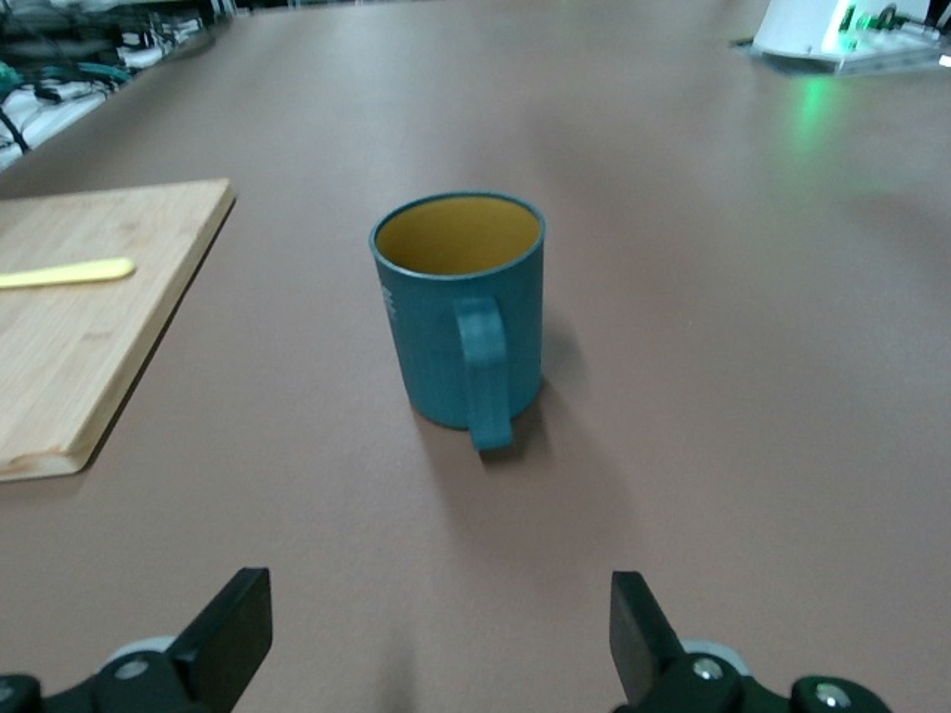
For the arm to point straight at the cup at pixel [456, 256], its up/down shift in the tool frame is 10.6 cm up.
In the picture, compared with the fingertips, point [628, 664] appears lower.
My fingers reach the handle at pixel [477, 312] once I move 0.9 cm right, 7.6 cm up and 7.9 cm forward.
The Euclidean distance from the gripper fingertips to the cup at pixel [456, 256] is 18.9 cm.
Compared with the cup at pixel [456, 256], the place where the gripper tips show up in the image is lower.
